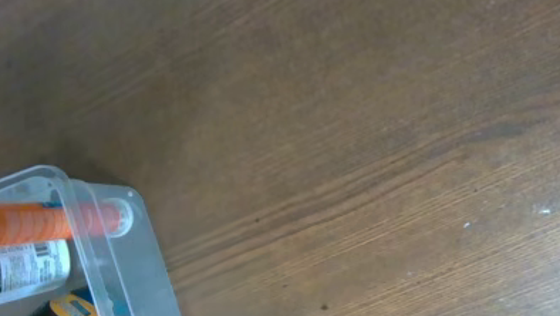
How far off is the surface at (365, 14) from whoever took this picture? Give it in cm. About 36.3 cm.
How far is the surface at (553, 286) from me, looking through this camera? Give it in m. It's 0.309 m away.
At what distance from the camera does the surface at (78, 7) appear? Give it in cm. 44.1 cm, roughly.
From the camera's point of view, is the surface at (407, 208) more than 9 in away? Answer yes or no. yes
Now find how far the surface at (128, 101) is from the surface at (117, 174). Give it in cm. roughly 6.4 cm
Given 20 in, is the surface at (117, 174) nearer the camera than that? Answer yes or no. yes
